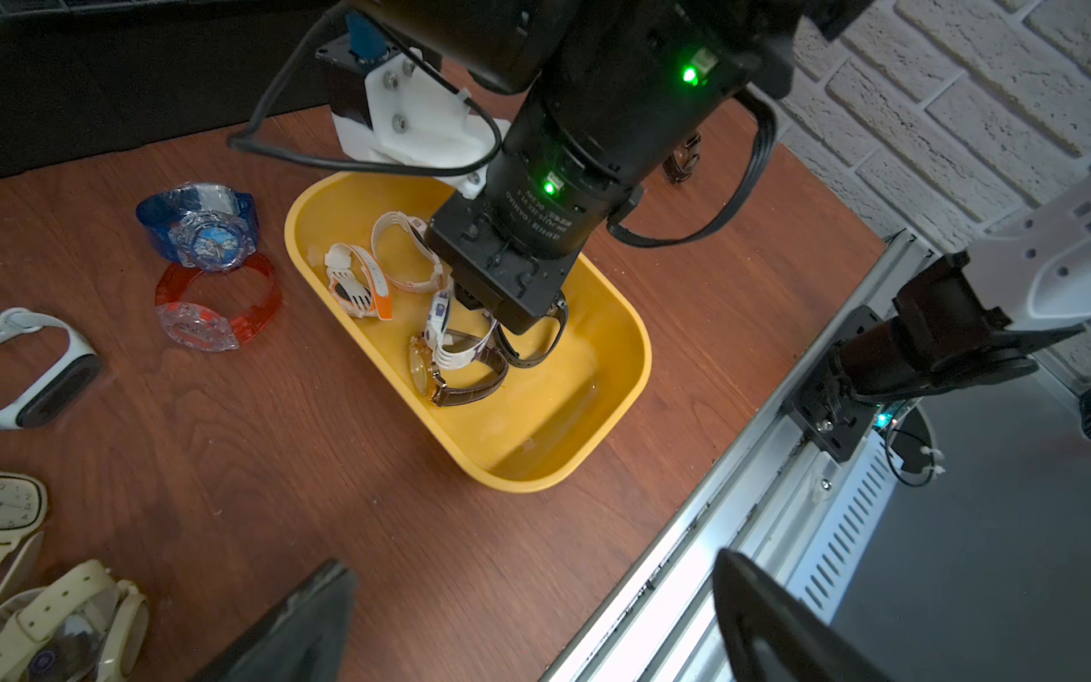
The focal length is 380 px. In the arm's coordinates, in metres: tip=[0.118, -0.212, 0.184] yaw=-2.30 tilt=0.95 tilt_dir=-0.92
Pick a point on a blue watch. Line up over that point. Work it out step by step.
Blue watch: pixel (199, 219)
Where the gripper would land: (470, 552)
Error right in the picture ≈ -0.187 m
Error up in the picture ≈ 0.176 m
Picture right, in the arm's axes = (cos(yaw), sin(yaw)) = (cos(-2.30), sin(-2.30)) = (-0.666, -0.746)
Picture up, in the arm's axes = (-sin(yaw), cos(yaw)) = (0.746, -0.666)
Move = error right × picture right + error up × picture up = -0.187 × (-0.666, -0.746) + 0.176 × (0.746, -0.666) = (0.256, 0.022) m
Goal = tip + move = (0.118, -0.212) + (0.256, 0.022) = (0.374, -0.190) m
Distance to move = √(0.256² + 0.022²) = 0.257 m
Already lined up (within 0.02 m)? 0.257 ≥ 0.02, so no
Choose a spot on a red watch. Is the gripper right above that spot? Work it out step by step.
Red watch: pixel (195, 325)
Where the gripper would land: (470, 552)
Error right in the picture ≈ -0.180 m
Error up in the picture ≈ 0.118 m
Picture right, in the arm's axes = (cos(yaw), sin(yaw)) = (cos(-2.30), sin(-2.30)) = (-0.666, -0.746)
Picture up, in the arm's axes = (-sin(yaw), cos(yaw)) = (0.746, -0.666)
Move = error right × picture right + error up × picture up = -0.180 × (-0.666, -0.746) + 0.118 × (0.746, -0.666) = (0.208, 0.056) m
Goal = tip + move = (0.118, -0.212) + (0.208, 0.056) = (0.326, -0.156) m
Distance to move = √(0.208² + 0.056²) = 0.215 m
Lined up (within 0.02 m)? 0.215 ≥ 0.02, so no
